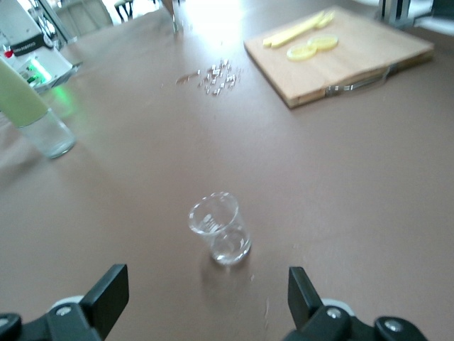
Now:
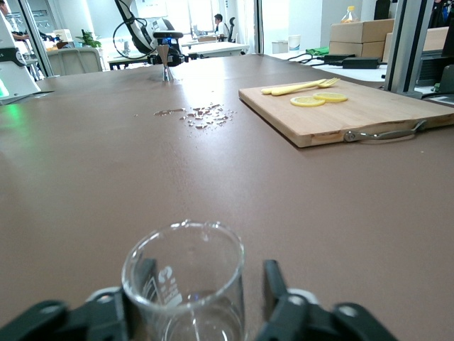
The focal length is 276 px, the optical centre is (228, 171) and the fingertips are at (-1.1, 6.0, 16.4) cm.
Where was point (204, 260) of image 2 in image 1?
[223, 209]
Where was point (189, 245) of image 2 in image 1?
[215, 204]
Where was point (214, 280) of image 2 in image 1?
[228, 217]
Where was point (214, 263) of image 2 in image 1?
[227, 210]
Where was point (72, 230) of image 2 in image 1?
[150, 197]
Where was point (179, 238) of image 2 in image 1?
[211, 201]
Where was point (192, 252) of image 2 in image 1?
[217, 206]
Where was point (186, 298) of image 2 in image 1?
[219, 227]
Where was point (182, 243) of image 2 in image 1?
[212, 203]
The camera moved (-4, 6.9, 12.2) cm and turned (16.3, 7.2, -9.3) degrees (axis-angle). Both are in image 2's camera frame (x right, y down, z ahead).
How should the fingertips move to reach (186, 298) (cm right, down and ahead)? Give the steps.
Match in image 1: (219, 227)
Lens distortion: small
Corrected for the turn = (219, 227) rotated by (-16.3, -7.2, 9.3) degrees = (164, 312)
Shift in x = 164 − 186 = -22 px
Pixels from centre = 164 − 228 = -64 px
Depth = (focal length × move right − pixels from centre × move ahead) ÷ shift = (276 × (-4) − (-64) × 12.2) ÷ (-22) = (-1104 − (-780.8)) ÷ (-22) = -323.2 ÷ (-22) = 14.7 cm
Right of the camera = (x − centre x) × depth ÷ focal length = (186 − 228) × 14.7 ÷ 276 = -2.2 cm
Down from the camera = (y − centre y) × depth ÷ focal length = (298 − 171) × 14.7 ÷ 276 = 6.8 cm
From the fingertips = (right, down, depth) − fingertips = (-2.2, 6.8, 14.7) − (-1.1, 6.0, 16.4) = (-1.1, 0.8, -1.7) cm
Is that point where the fingertips would close? yes
